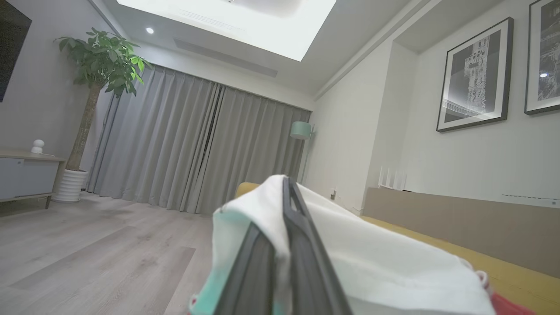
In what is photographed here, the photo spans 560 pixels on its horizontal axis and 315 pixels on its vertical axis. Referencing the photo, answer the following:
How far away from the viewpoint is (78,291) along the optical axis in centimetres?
101.2

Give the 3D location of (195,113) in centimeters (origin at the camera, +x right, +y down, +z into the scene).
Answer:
(-129.1, -82.1, 324.6)

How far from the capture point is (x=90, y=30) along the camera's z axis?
2229mm

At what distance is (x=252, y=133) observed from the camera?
11.229 ft

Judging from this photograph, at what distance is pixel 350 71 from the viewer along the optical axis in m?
2.53

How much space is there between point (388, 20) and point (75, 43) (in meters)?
3.07

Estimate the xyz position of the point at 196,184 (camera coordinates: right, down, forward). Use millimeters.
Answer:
(-1253, 264, 3207)

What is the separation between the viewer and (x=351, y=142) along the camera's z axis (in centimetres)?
207.6

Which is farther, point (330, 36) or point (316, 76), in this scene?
point (316, 76)

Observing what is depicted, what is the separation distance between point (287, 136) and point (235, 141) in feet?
2.81

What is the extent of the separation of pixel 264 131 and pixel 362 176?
205.2cm

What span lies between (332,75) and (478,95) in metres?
1.96

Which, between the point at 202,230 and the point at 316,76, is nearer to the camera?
the point at 202,230

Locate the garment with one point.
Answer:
[385, 267]

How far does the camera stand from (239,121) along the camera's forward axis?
3387 mm

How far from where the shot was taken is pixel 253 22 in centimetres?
229.2

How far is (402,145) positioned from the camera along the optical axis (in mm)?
1769

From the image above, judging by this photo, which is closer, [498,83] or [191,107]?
[498,83]
